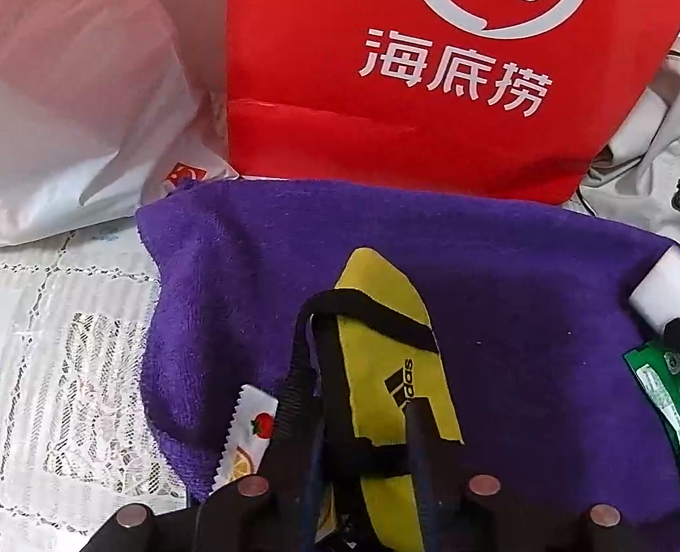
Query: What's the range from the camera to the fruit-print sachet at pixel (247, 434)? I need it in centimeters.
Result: 11.9 cm, roughly.
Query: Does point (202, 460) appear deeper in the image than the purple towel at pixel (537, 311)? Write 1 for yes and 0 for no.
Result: 0
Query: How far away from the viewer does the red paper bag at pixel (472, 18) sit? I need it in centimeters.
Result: That's 14.6 cm.
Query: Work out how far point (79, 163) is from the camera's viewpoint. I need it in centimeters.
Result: Looks like 14.9 cm.
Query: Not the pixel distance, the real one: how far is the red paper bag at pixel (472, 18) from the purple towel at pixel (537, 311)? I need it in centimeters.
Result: Close to 15.8 cm.
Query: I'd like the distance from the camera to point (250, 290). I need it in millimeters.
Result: About 167 mm.
